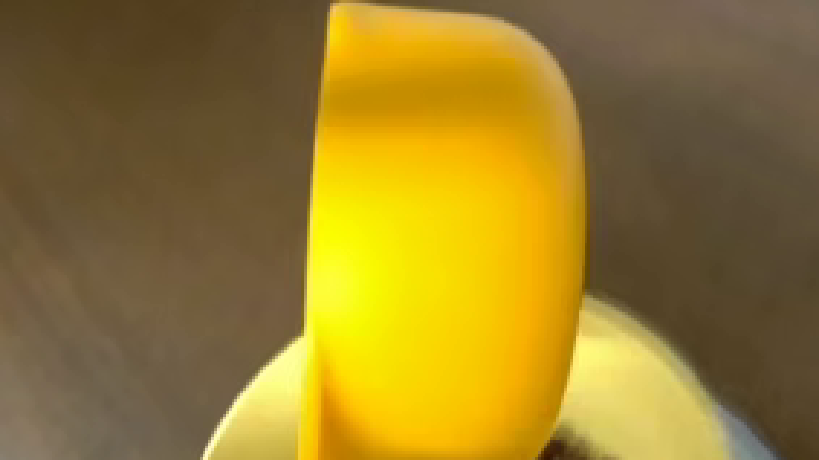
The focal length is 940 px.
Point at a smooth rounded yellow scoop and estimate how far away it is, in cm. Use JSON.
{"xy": [450, 189], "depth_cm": 9.8}
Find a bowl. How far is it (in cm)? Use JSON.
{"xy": [635, 403], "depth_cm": 21.7}
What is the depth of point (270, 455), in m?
0.238
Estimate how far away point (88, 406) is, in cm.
36.7
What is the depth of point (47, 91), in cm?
52.5
